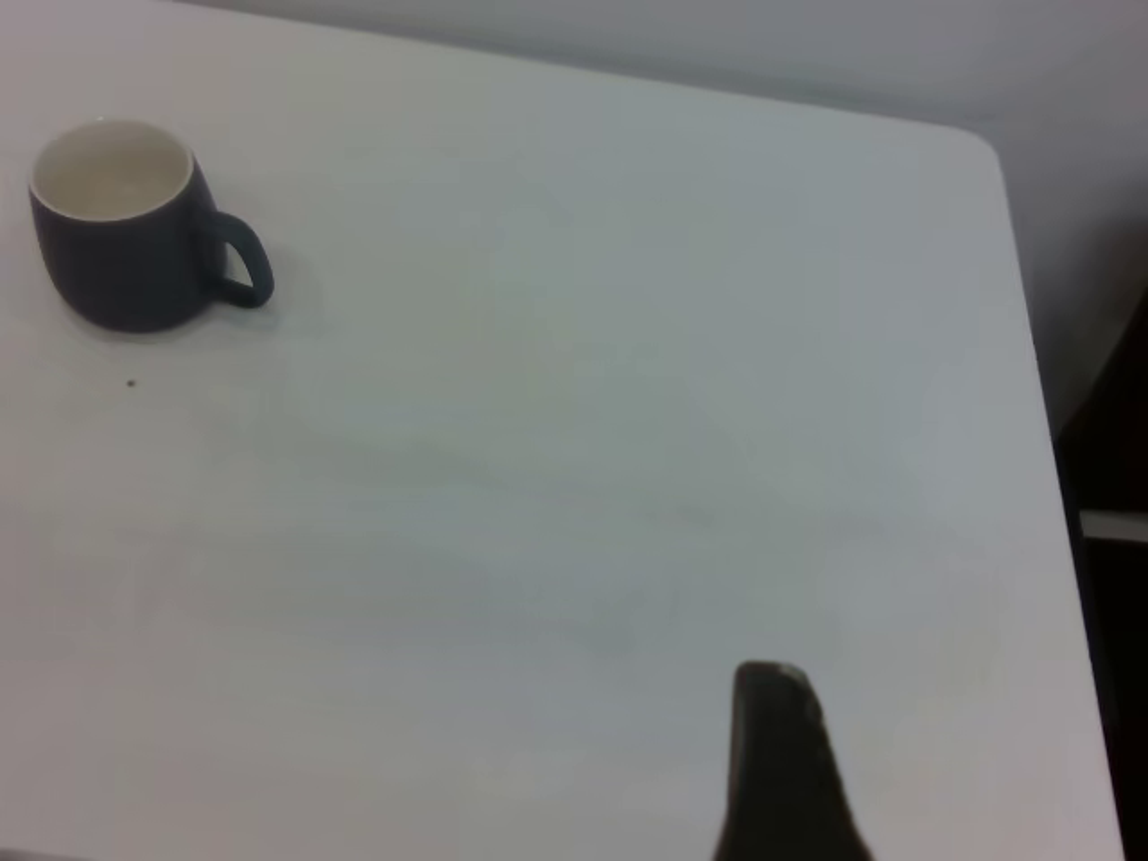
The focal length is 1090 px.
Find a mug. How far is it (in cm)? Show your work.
Pixel: (133, 234)
Opposite edges: (123, 121), (171, 327)
Size in the image = sqrt((171 - 123)^2 + (327 - 121)^2) = 212 px
Physical size ≈ 11.1 cm
Depth = focal length * physical size / size in the image = 1090 * 11.1 / 212 = 57.1 cm
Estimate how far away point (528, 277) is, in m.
0.663
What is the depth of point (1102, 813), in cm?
50.9
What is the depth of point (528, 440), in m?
0.596
